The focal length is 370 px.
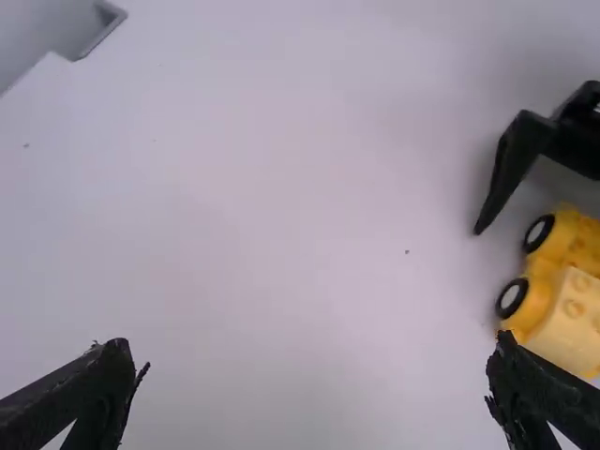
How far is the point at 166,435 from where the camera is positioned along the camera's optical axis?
0.209m

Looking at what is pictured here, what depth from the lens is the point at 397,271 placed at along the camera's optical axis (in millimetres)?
239

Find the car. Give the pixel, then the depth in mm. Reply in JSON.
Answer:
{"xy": [569, 312], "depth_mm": 191}

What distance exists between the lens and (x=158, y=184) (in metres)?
0.264

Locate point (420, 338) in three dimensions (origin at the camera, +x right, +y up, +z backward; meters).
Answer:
(0.069, -0.068, -0.225)

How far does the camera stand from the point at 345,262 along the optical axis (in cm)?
24.2

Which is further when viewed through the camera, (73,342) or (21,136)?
(21,136)

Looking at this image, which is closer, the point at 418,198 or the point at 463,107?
the point at 418,198

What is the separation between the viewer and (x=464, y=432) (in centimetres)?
20.7

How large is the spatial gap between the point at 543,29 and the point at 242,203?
0.293m

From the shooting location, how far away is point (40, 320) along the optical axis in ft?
0.760

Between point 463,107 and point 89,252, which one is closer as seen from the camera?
point 89,252

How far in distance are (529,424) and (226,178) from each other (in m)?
0.227

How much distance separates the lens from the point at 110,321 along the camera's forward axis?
0.757 feet

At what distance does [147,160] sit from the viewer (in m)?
0.270

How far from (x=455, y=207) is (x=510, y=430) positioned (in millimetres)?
188

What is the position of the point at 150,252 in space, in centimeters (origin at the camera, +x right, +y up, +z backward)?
(-10.6, -1.6, -24.6)

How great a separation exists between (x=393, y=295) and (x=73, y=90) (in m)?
0.296
